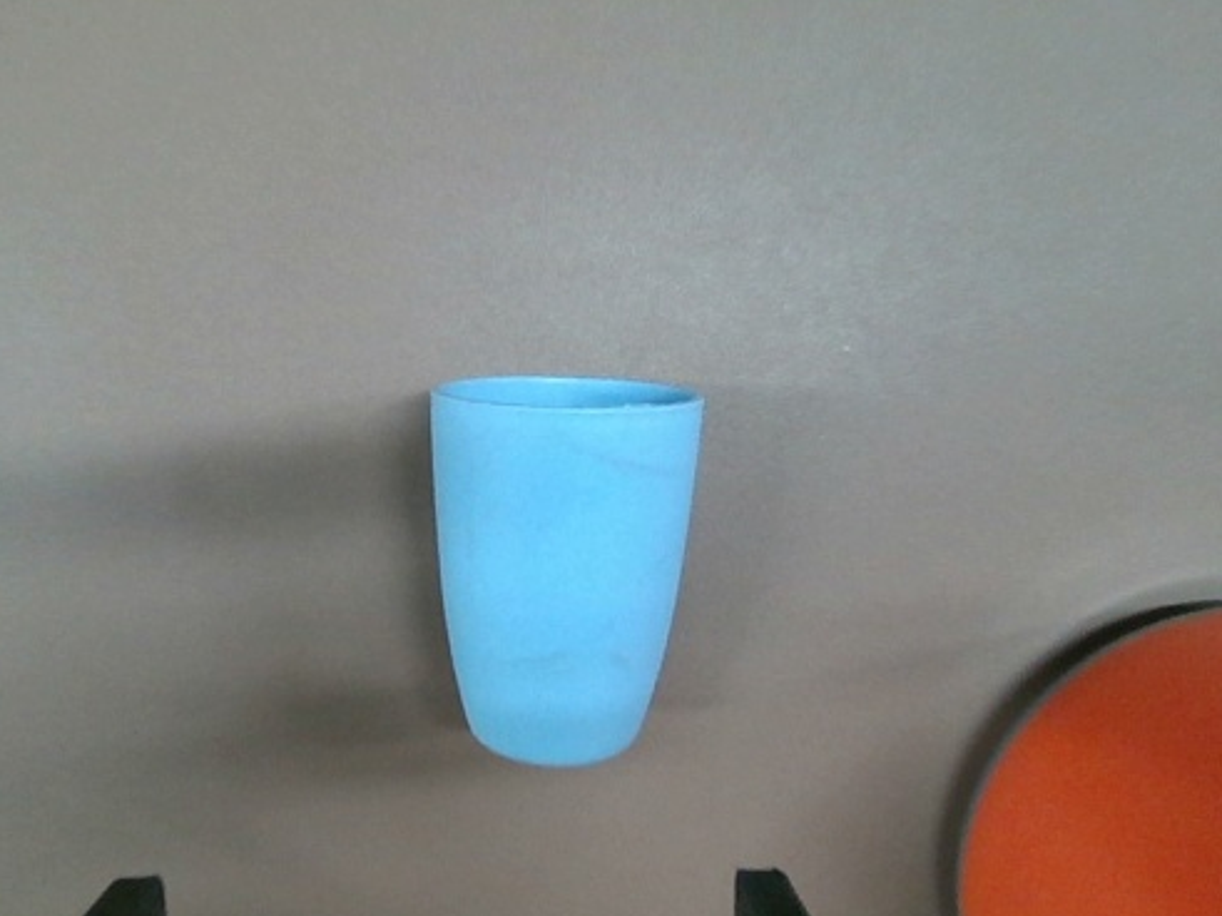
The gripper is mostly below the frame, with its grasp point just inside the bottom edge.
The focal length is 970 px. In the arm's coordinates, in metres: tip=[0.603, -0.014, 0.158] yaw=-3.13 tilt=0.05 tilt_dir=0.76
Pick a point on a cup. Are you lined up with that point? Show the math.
Cup: at (563, 474)
Where the gripper would land: (489, 688)
Gap right in the image: about 0.022 m
Gap up in the image: about 0.062 m
Image right, in the arm's axes = (cos(yaw), sin(yaw)) = (cos(-3.13), sin(-3.13)) = (-1.000, -0.012)
Image up, in the arm's axes = (-sin(yaw), cos(yaw)) = (0.012, -1.000)
Move = gap right * image right + gap up * image up = 0.022 * (-1.000, -0.012) + 0.062 * (0.012, -1.000) = (-0.021, -0.062) m
New position = tip + move = (0.603, -0.014) + (-0.021, -0.062) = (0.582, -0.076) m
Length of the move = sqrt((-0.021)^2 + (-0.062)^2) = 0.065 m
Lined up (within 0.02 m)? 0.065 >= 0.02, so no
